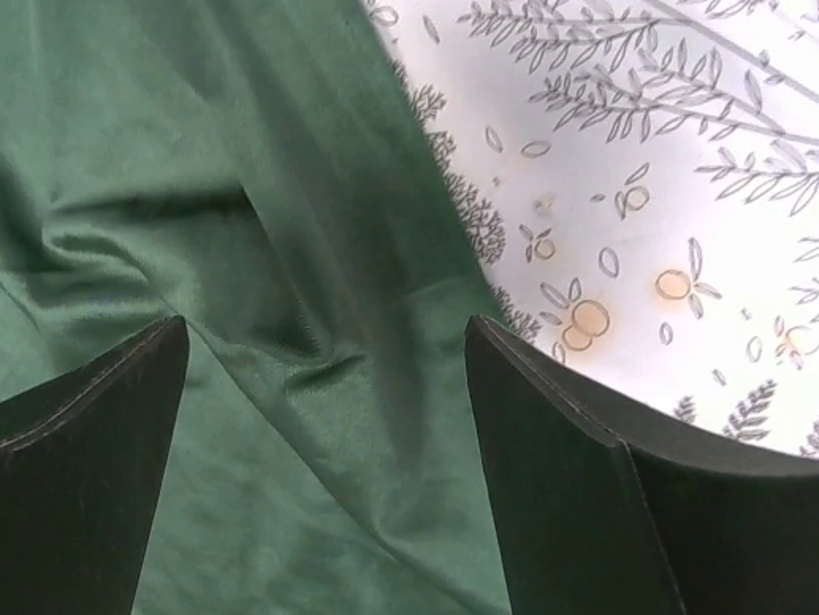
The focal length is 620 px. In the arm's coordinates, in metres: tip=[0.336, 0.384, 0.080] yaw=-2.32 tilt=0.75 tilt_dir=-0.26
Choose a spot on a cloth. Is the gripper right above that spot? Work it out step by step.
Cloth: pixel (116, 108)
Where the gripper would land: (401, 270)
Gap right in the image ≈ -0.113 m
Gap up in the image ≈ 0.052 m
Image right, in the arm's axes = (cos(yaw), sin(yaw)) = (cos(-2.32), sin(-2.32)) = (-0.681, -0.732)
Image up, in the arm's axes = (-sin(yaw), cos(yaw)) = (0.732, -0.681)
Move = gap right × image right + gap up × image up = -0.113 × (-0.681, -0.732) + 0.052 × (0.732, -0.681) = (0.115, 0.047) m
New position = tip + move = (0.336, 0.384) + (0.115, 0.047) = (0.451, 0.431) m
Distance to move = √(0.115² + 0.047²) = 0.124 m
Lined up (within 0.02 m)? 0.124 ≥ 0.02, so no
